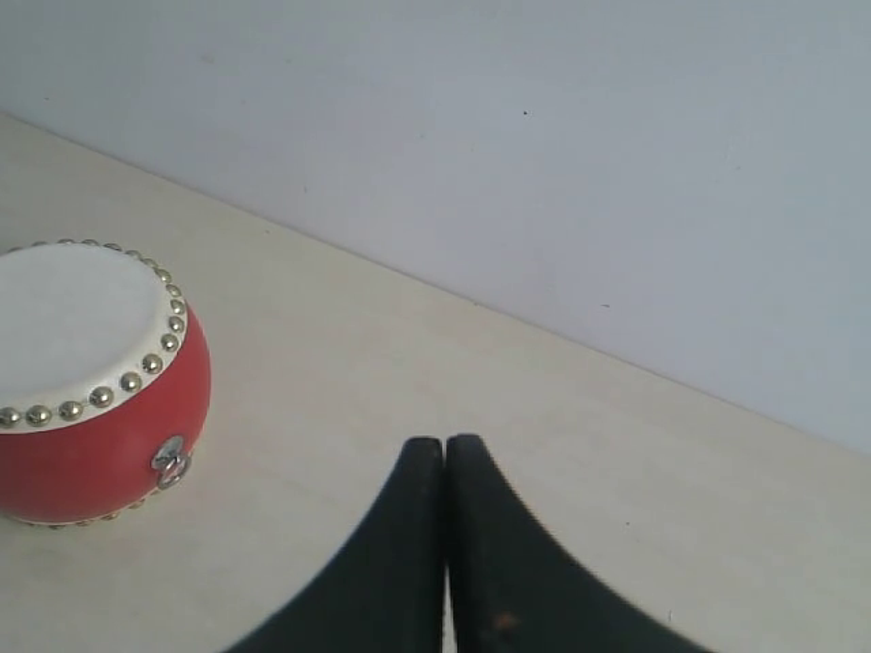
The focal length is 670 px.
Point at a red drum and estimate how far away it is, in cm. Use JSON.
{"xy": [83, 382], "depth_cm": 30.4}
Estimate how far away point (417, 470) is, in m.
0.101
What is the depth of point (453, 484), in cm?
9.8
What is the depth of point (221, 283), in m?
0.513
